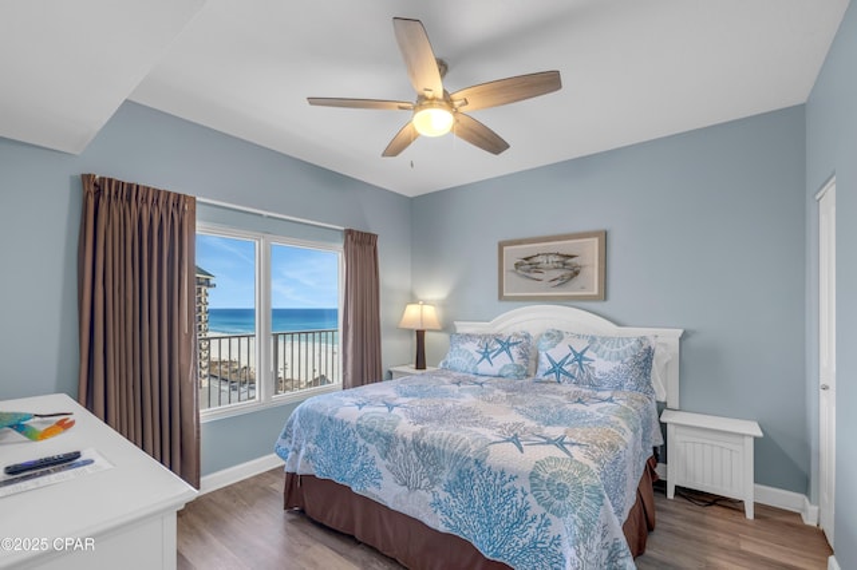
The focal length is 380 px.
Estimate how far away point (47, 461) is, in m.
1.113
